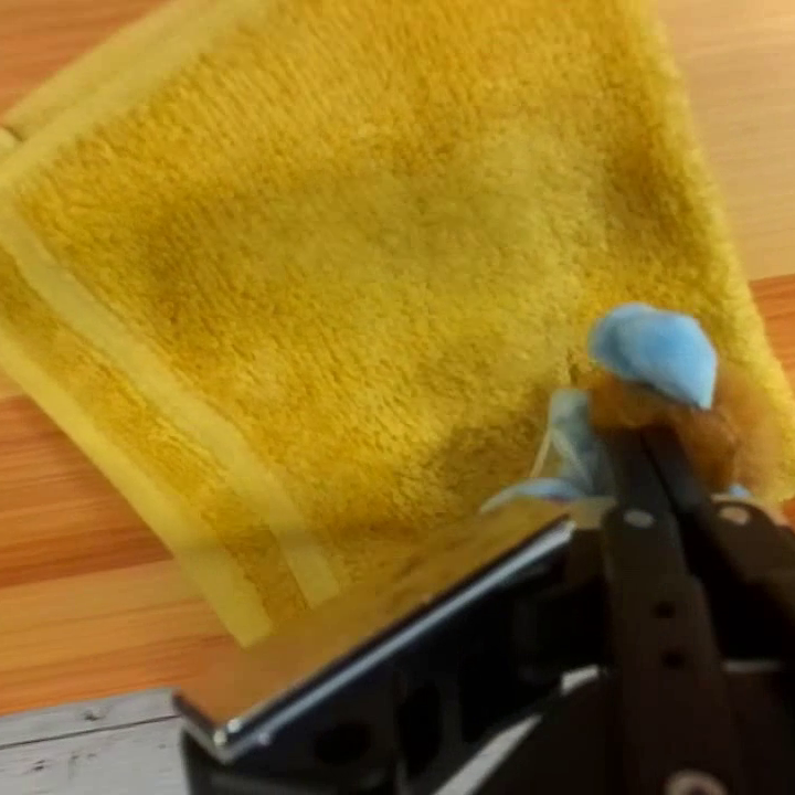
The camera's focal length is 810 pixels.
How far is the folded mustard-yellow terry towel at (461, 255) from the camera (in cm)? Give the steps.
Physical size ≈ 18.0 cm
Opposite edges: (9, 378), (713, 187)
Size in pixels = √((713 − 9)² + (378 − 187)²) = 729 px
Depth = focal length × physical size / size in pixels = 810 × 18.0 / 729 = 20.0 cm
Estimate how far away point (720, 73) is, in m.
0.19
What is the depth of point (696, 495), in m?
0.14
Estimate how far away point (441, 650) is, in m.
0.10
